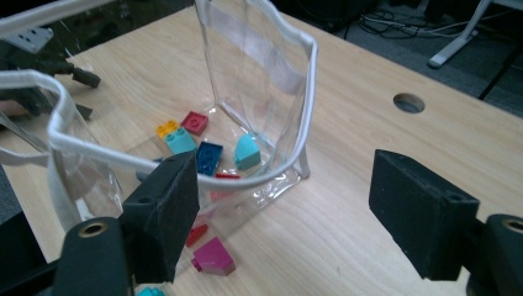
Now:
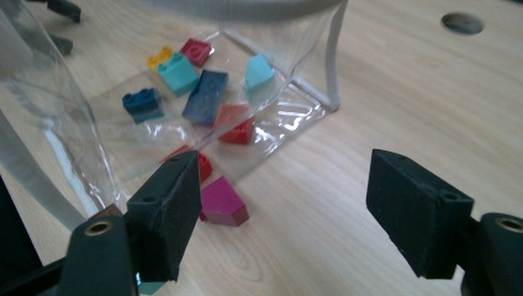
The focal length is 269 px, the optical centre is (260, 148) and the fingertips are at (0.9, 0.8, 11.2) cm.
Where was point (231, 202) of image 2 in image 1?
[222, 258]
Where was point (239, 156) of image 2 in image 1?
[230, 216]
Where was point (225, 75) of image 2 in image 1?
[220, 147]
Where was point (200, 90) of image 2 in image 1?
[199, 158]
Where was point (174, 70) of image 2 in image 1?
[178, 142]
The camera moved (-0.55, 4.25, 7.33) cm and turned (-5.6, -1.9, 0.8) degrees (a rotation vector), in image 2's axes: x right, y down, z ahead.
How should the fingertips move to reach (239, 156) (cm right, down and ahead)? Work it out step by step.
Match in image 1: (230, 216)
Lens distortion: small
Corrected for the turn = (230, 216) rotated by (5.6, 1.9, -0.8) degrees = (240, 189)
Disparity in y = 189 − 156 = 33 px
Pixels from centre = 189 − 148 = 41 px
Depth = (focal length × move down − pixels from centre × move ahead) / disparity = (269 × 4.25 − 41 × 7.33) / 33 = (1143.25 − 300.53) / 33 = 842.72 / 33 = 25.5 cm
Right of the camera = (x − centre x) × depth / focal length = (239 − 260) × 25.5 / 269 = -2.0 cm
Down from the camera = (y − centre y) × depth / focal length = (156 − 148) × 25.5 / 269 = 0.8 cm
From the fingertips = (right, down, depth) − fingertips = (-2.0, 0.8, 25.5) − (0.9, 0.8, 11.2) = (-2.9, 0.0, 14.3) cm
Would the fingertips close on that exact spot? no
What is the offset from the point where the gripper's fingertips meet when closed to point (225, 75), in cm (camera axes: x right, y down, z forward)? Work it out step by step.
Match in image 1: (220, 147)
Lens distortion: small
Corrected for the turn = (220, 147) rotated by (5.6, 1.9, -0.8) degrees = (229, 121)
Disparity in y = 121 − 75 = 46 px
Pixels from centre = 121 − 148 = -27 px
Depth = (focal length × move down − pixels from centre × move ahead) / disparity = (269 × 4.25 − (-27) × 7.33) / 46 = (1143.25 − (-197.91)) / 46 = 1341.16 / 46 = 29.2 cm
Right of the camera ≈ -3.9 cm
Down from the camera ≈ -8.0 cm
From the fingertips = (right, down, depth) − fingertips = (-3.9, -8.0, 29.2) − (0.9, 0.8, 11.2) = (-4.8, -8.8, 18.0) cm
Would the fingertips close on that exact spot? no
